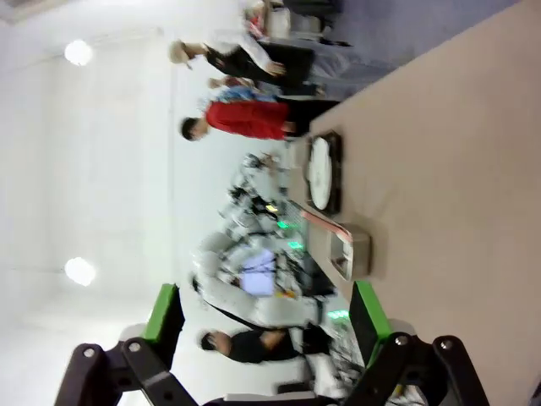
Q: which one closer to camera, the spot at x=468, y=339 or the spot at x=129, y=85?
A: Weighing the spot at x=468, y=339 against the spot at x=129, y=85 for camera distance, the nearer is the spot at x=468, y=339.
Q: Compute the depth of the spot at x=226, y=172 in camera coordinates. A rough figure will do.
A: Relative to the camera, the spot at x=226, y=172 sits at a depth of 15 ft.
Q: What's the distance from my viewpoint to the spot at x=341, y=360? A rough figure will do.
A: From where the picture was taken, the spot at x=341, y=360 is about 4 ft away.
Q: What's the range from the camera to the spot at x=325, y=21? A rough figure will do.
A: The estimated depth of the spot at x=325, y=21 from the camera is 12 ft.
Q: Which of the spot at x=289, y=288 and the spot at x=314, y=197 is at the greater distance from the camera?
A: In terms of distance to the camera, between the spot at x=289, y=288 and the spot at x=314, y=197 the larger belongs to the spot at x=289, y=288.
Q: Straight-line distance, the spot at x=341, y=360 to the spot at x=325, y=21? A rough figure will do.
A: Measured point to point, the spot at x=341, y=360 and the spot at x=325, y=21 are 13 ft apart.
